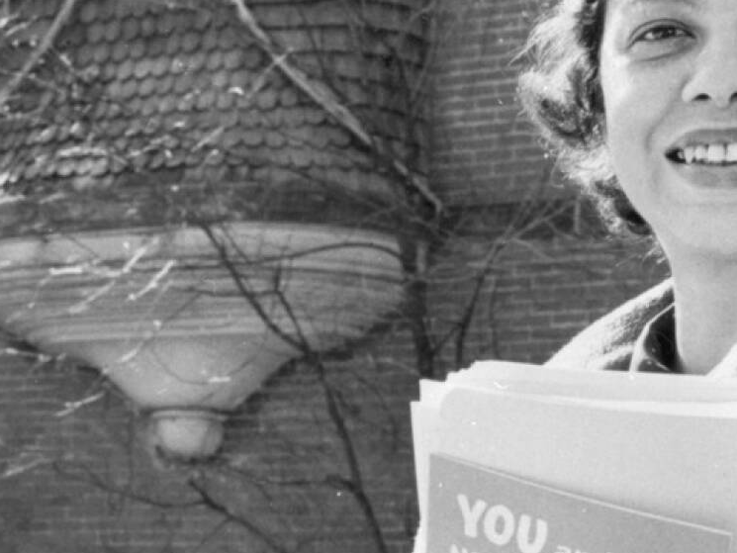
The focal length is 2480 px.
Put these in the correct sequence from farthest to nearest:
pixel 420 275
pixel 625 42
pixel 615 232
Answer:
1. pixel 420 275
2. pixel 615 232
3. pixel 625 42

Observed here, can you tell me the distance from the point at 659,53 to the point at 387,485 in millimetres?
8912

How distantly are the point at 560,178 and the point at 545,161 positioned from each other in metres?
0.14

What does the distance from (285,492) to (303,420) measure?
335mm

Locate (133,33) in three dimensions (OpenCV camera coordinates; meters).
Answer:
(-1.08, -1.12, 11.34)

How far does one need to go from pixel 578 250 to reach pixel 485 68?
101 cm

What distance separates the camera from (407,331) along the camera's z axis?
436 inches

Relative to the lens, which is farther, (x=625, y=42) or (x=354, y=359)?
(x=354, y=359)

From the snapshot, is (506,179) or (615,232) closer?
(615,232)

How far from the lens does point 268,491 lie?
11.1 m

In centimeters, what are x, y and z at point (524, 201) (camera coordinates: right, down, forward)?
(66, -32, 1058)

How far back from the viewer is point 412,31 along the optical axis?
36.3ft

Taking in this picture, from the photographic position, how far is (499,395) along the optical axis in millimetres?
1697

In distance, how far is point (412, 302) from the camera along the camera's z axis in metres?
10.7

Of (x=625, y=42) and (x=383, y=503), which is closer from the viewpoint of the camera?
(x=625, y=42)

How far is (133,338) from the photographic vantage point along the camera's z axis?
36.8ft

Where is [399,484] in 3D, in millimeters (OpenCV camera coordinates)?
(133, 904, 10839)

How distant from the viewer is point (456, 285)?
11.0 meters

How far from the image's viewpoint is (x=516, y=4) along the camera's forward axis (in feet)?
35.8

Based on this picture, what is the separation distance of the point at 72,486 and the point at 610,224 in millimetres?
9370

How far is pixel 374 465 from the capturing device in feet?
35.8

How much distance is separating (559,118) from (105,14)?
9.09 metres

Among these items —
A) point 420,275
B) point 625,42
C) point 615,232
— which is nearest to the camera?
point 625,42
